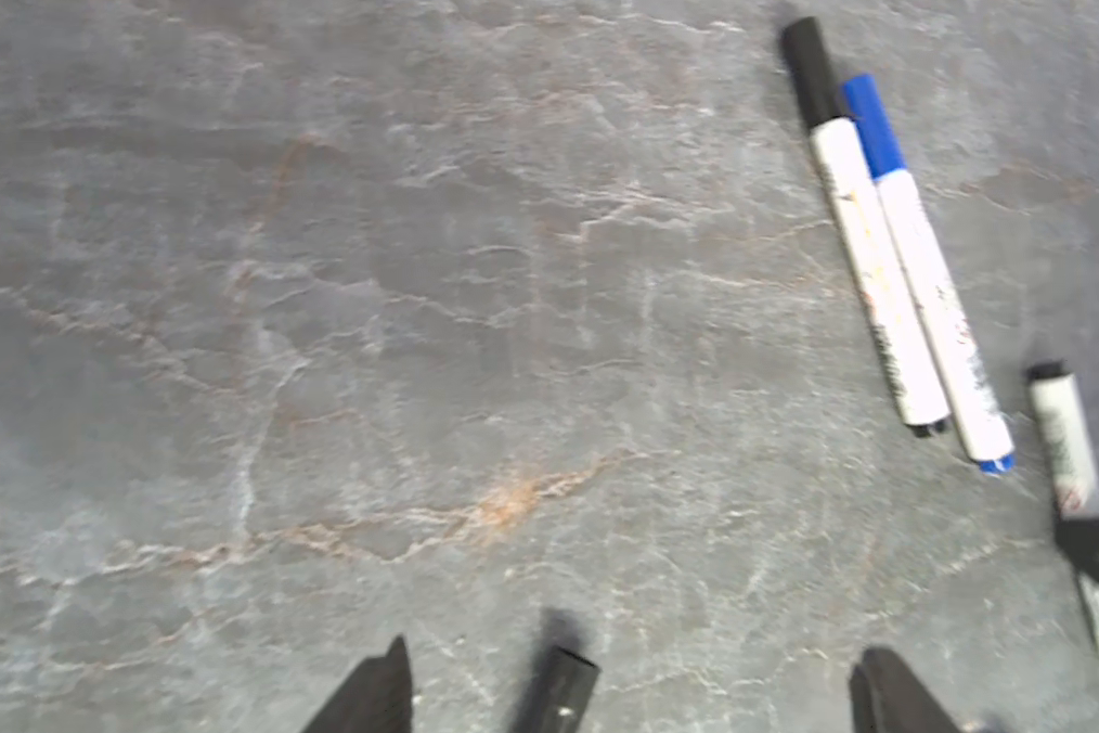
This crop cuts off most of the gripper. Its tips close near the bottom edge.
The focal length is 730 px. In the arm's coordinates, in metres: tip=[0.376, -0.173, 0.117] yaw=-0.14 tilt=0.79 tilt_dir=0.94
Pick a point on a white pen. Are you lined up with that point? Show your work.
White pen: at (1052, 390)
Where the gripper would land, going straight down: (433, 584)
Error right in the image ≈ 0.228 m
Error up in the image ≈ 0.051 m
Image right, in the arm's axes = (cos(yaw), sin(yaw)) = (cos(-0.14), sin(-0.14)) = (0.990, -0.140)
Image up, in the arm's axes = (-sin(yaw), cos(yaw)) = (0.140, 0.990)
Move = error right × image right + error up × image up = 0.228 × (0.990, -0.140) + 0.051 × (0.140, 0.990) = (0.233, 0.019) m
Target = tip + move = (0.376, -0.173) + (0.233, 0.019) = (0.609, -0.154) m
Length of the move = √(0.233² + 0.019²) = 0.234 m
Lined up (within 0.02 m)? 0.234 ≥ 0.02, so no
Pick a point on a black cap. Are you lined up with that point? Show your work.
Black cap: at (807, 61)
Where the gripper would land, going straight down: (433, 584)
Error right in the image ≈ 0.113 m
Error up in the image ≈ 0.150 m
Image right, in the arm's axes = (cos(yaw), sin(yaw)) = (cos(-0.14), sin(-0.14)) = (0.990, -0.140)
Image up, in the arm's axes = (-sin(yaw), cos(yaw)) = (0.140, 0.990)
Move = error right × image right + error up × image up = 0.113 × (0.990, -0.140) + 0.150 × (0.140, 0.990) = (0.133, 0.133) m
Target = tip + move = (0.376, -0.173) + (0.133, 0.133) = (0.509, -0.040) m
Length of the move = √(0.133² + 0.133²) = 0.188 m
Lined up (within 0.02 m)? 0.188 ≥ 0.02, so no
